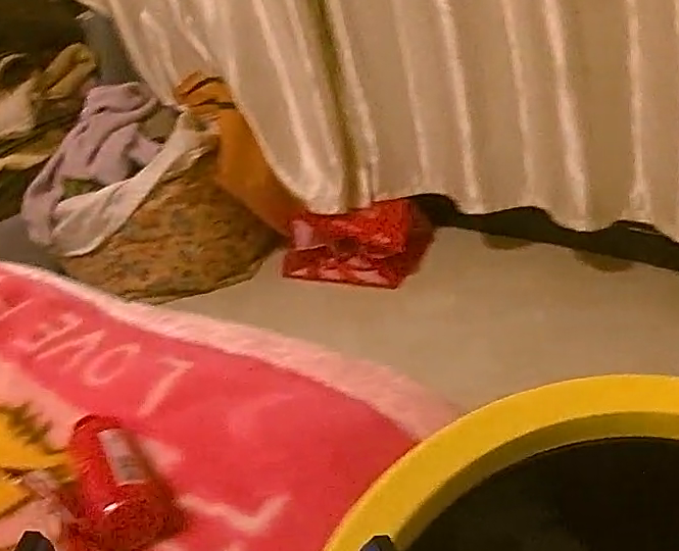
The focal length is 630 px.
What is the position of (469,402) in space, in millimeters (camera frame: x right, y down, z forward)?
(234, 216, 1083)

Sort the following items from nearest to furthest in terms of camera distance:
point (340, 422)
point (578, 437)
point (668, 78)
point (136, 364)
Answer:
point (578, 437) < point (340, 422) < point (136, 364) < point (668, 78)

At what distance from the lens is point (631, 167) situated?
1202 mm

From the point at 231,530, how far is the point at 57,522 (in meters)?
0.094

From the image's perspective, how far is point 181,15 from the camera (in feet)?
5.298

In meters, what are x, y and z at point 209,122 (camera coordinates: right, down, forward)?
(-0.304, -0.382, 1.496)

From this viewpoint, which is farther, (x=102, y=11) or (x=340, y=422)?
(x=102, y=11)

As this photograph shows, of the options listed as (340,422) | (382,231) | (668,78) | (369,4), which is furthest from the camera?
(382,231)

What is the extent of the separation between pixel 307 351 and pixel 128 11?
1708 millimetres

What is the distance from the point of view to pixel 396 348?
125.6 cm

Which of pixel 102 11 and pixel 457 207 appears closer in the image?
pixel 457 207

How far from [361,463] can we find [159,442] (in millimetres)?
111

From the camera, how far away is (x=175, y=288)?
153.4 centimetres

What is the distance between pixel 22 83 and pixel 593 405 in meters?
1.769

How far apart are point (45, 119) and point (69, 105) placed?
0.308 ft

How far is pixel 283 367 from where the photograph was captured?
0.361 meters

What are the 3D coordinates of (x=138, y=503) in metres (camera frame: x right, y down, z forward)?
(-0.086, 0.099, 0.250)

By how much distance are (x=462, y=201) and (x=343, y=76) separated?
0.400m

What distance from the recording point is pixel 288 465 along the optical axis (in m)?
0.289

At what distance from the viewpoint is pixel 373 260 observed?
1.509 metres

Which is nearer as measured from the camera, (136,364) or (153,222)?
(136,364)

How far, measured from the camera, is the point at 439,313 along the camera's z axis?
1.336m

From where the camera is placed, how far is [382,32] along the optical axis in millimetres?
1361
